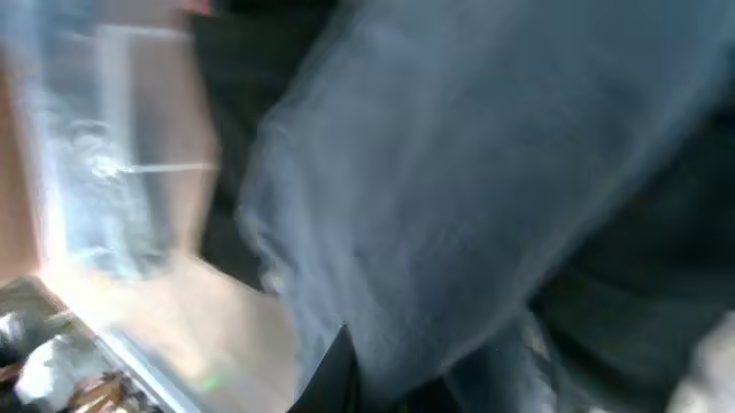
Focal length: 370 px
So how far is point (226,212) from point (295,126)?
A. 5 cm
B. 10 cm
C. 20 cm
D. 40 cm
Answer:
B. 10 cm
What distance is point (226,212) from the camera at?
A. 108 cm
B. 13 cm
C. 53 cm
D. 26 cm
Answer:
D. 26 cm
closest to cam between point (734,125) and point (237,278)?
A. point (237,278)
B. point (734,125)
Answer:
B. point (734,125)
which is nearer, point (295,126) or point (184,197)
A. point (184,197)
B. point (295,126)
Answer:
B. point (295,126)
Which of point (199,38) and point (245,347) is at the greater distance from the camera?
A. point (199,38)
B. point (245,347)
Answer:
B. point (245,347)
